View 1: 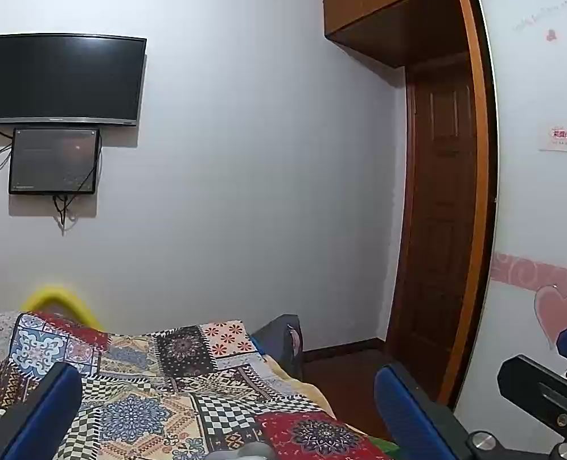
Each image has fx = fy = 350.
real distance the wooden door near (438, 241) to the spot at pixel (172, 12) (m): 2.0
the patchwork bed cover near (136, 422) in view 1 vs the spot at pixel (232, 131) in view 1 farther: spot at pixel (232, 131) in view 1
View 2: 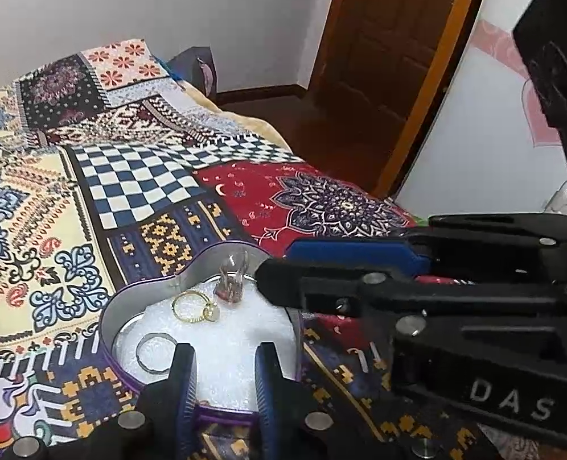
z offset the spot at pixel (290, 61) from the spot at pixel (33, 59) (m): 1.1
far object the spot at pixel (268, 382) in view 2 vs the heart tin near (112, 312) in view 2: heart tin near (112, 312) in view 2
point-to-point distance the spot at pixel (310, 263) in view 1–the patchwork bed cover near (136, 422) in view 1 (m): 1.6
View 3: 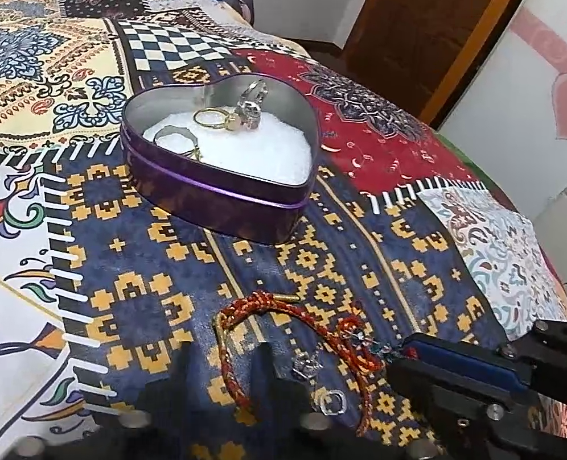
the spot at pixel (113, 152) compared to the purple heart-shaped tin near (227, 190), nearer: purple heart-shaped tin near (227, 190)
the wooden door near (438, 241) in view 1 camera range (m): 2.0
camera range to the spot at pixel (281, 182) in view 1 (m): 1.9
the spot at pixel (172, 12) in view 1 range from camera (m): 1.5
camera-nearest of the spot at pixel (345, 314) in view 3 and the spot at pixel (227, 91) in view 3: spot at pixel (345, 314) in view 3
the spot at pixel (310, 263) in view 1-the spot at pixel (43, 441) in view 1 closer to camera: spot at pixel (43, 441) in view 1
